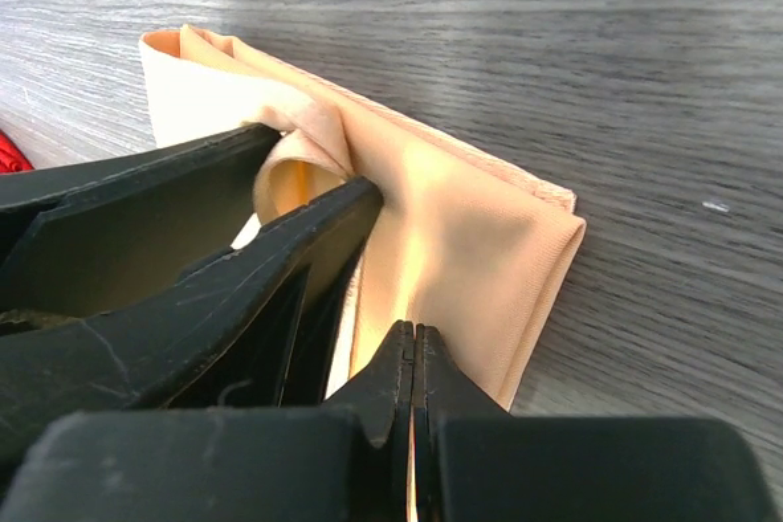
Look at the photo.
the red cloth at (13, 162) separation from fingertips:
16.6 inches
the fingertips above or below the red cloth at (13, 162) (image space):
below
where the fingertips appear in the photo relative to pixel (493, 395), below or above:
above
